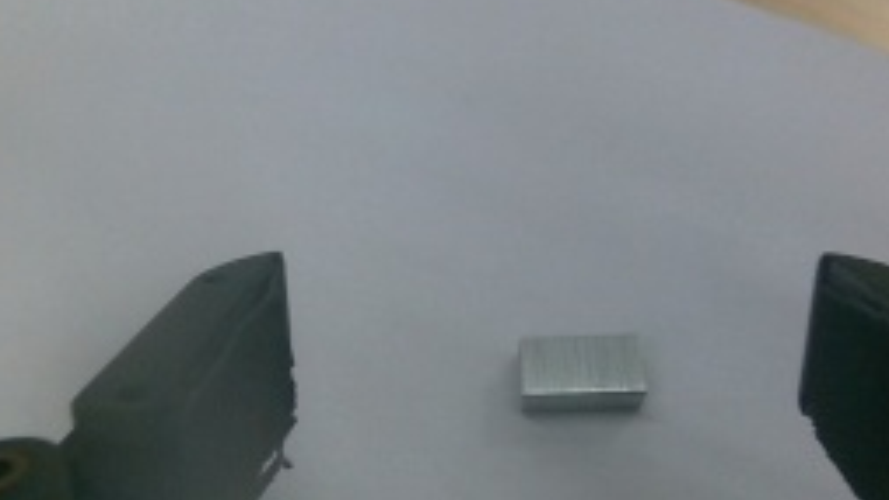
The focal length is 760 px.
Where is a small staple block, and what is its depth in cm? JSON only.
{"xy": [582, 372], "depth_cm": 14.8}
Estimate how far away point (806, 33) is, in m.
0.213
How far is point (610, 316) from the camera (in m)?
0.163
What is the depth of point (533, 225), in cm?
17.6
